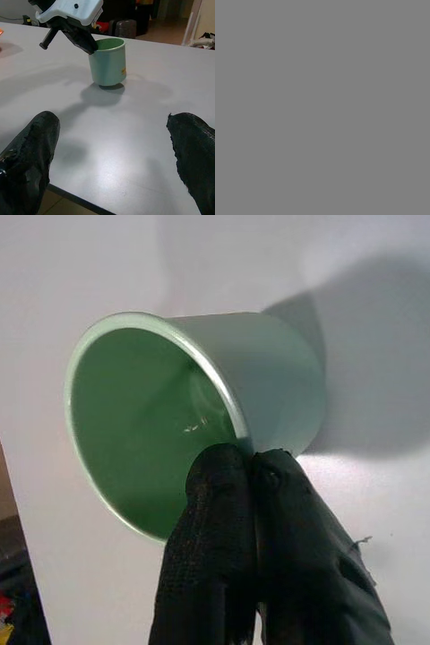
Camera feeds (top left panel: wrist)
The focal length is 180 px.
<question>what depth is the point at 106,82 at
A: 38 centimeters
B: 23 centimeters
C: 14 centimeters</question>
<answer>A</answer>
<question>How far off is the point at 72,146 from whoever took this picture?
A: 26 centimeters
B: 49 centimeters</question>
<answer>A</answer>
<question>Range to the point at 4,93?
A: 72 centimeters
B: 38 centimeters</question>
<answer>B</answer>
